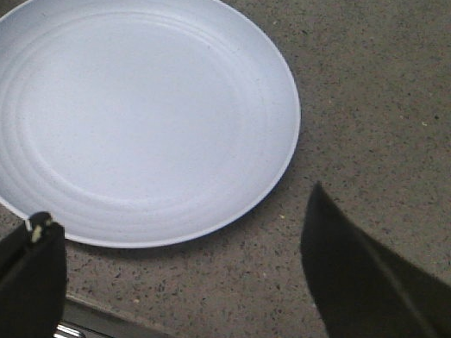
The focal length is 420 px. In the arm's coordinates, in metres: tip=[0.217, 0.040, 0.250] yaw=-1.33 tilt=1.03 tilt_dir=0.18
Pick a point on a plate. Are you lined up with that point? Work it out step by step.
Plate: at (128, 107)
Spot straight below the gripper: below the image
Error right in the image: about -0.025 m
Error up in the image: about 0.155 m
Image right, in the arm's axes = (cos(yaw), sin(yaw)) = (cos(-1.33), sin(-1.33)) = (0.238, -0.971)
Image up, in the arm's axes = (-sin(yaw), cos(yaw)) = (0.971, 0.238)
Move = error right * image right + error up * image up = -0.025 * (0.238, -0.971) + 0.155 * (0.971, 0.238) = (0.145, 0.061) m
Target = tip + move = (0.217, 0.040) + (0.145, 0.061) = (0.362, 0.101) m
Length of the move = sqrt(0.145^2 + 0.061^2) = 0.157 m
Lined up (within 0.02 m)? 0.157 >= 0.02, so no
